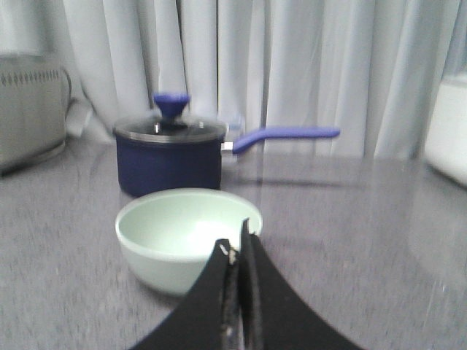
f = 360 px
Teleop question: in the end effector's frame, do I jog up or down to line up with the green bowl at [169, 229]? down
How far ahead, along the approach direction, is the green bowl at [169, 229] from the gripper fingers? 24.2 cm
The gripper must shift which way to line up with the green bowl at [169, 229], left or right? left
